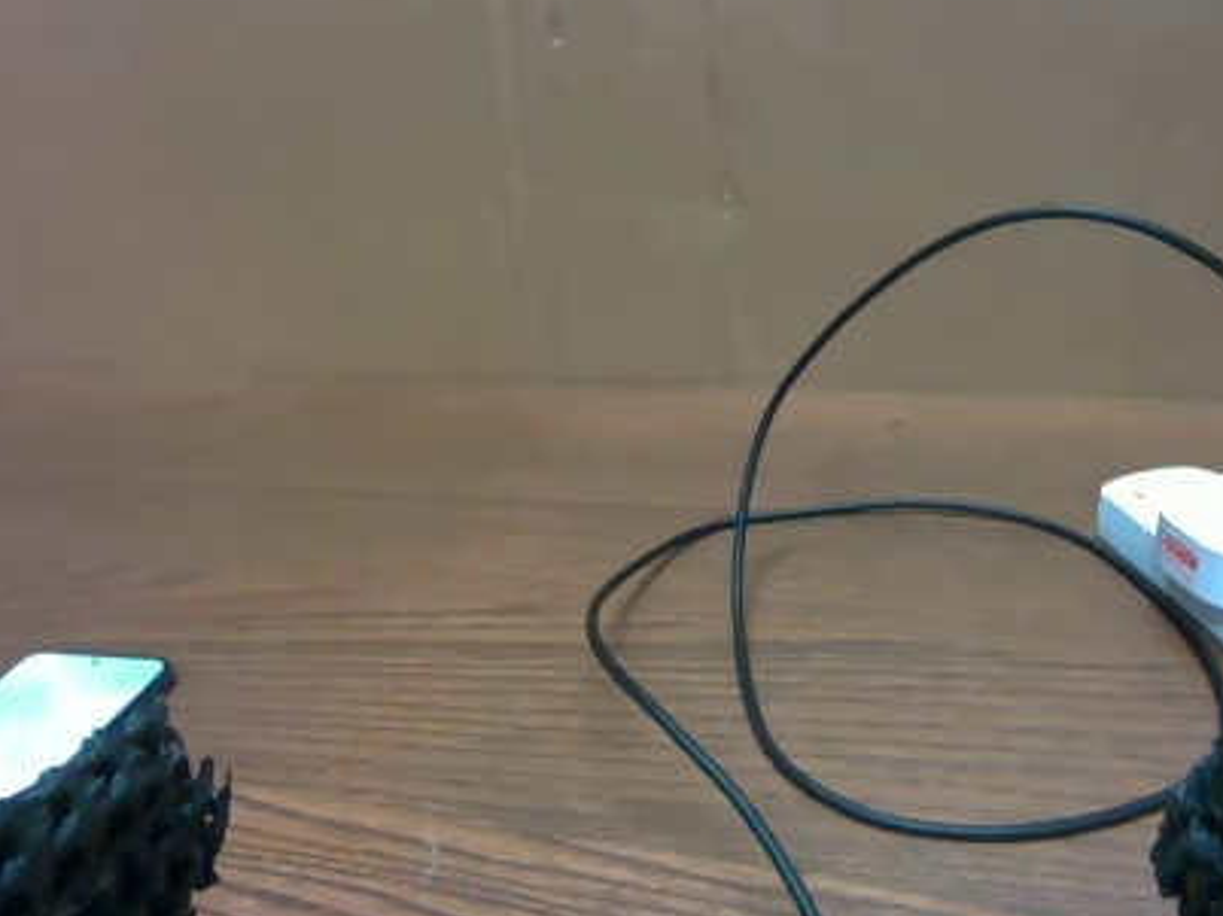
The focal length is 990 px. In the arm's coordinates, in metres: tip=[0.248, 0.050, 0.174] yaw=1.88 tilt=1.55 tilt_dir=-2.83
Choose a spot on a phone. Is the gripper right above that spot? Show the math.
Phone: pixel (59, 698)
Spot straight below the gripper: below the image
Offset right in the image ≈ -0.283 m
Offset up in the image ≈ 0.236 m
Image right, in the arm's axes = (cos(yaw), sin(yaw)) = (cos(1.88), sin(1.88)) = (-0.304, 0.953)
Image up, in the arm's axes = (-sin(yaw), cos(yaw)) = (-0.953, -0.304)
Move = offset right × image right + offset up × image up = -0.283 × (-0.304, 0.953) + 0.236 × (-0.953, -0.304) = (-0.139, -0.341) m
New position = tip + move = (0.248, 0.050) + (-0.139, -0.341) = (0.109, -0.291) m
Length of the move = √((-0.139)² + (-0.341)²) = 0.368 m
Lined up (within 0.02 m)? 0.368 ≥ 0.02, so no
